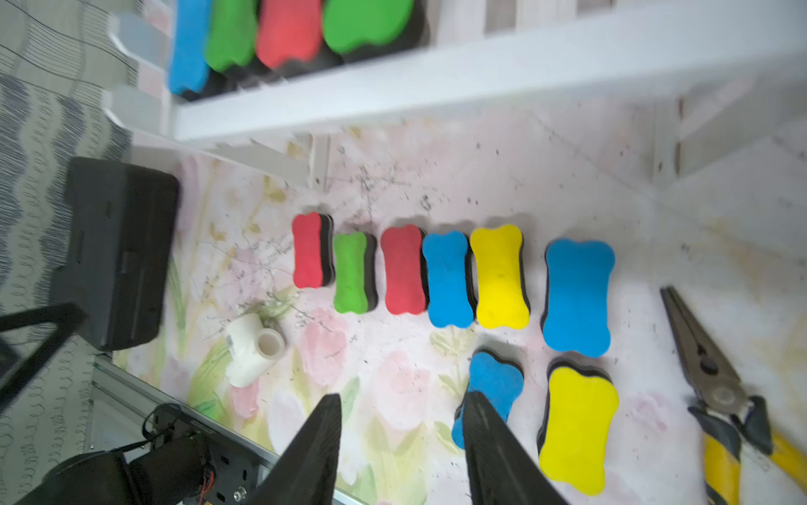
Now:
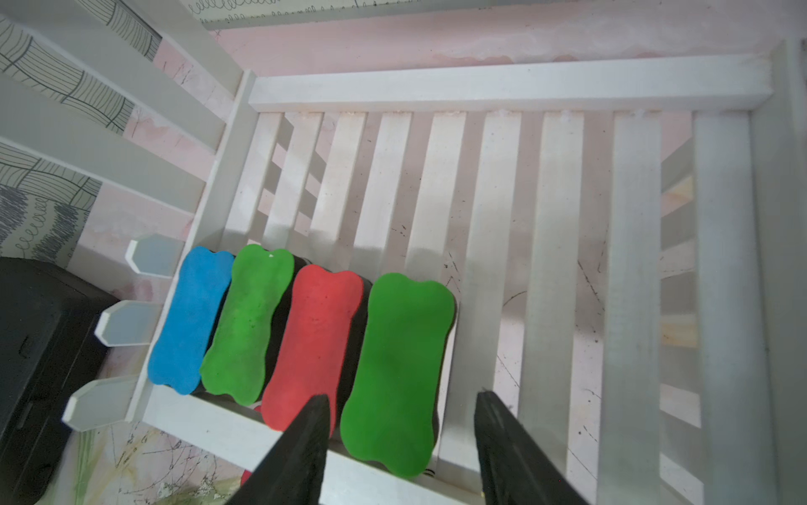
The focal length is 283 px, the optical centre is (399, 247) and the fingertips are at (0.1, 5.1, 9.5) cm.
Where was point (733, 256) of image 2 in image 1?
out of view
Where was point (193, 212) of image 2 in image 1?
out of view
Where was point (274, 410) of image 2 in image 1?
[267, 44]
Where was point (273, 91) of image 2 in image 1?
out of view
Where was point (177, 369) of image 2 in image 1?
[188, 72]
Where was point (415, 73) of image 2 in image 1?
out of view
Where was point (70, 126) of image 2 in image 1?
out of view
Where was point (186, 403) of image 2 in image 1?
[204, 109]
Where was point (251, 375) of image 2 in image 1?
[244, 31]
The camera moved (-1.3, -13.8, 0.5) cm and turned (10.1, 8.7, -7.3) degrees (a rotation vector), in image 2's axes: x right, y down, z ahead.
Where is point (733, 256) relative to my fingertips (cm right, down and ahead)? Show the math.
Match in image 1: out of view, so can't triangulate
Estimated depth ≈ 11.3 cm
Right of the camera = (x - centre x) · depth / focal length = (733 - 399) · 11.3 / 283 = 13.3 cm
Down from the camera = (y - centre y) · depth / focal length = (256 - 247) · 11.3 / 283 = 0.4 cm
From the fingertips = (right, down, depth) - fingertips = (13.3, 0.4, 11.3) - (0.1, 5.1, 9.5) = (13.2, -4.7, 1.8) cm
Between the fingers? no
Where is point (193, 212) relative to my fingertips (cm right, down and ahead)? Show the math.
Match in image 1: out of view, so can't triangulate
Estimated depth ≈ 17.2 cm
Right of the camera ≈ -12.6 cm
Down from the camera ≈ -2.0 cm
From the fingertips = (right, down, depth) - fingertips = (-12.6, -2.0, 17.2) - (0.1, 5.1, 9.5) = (-12.7, -7.1, 7.7) cm
Between the fingers? no
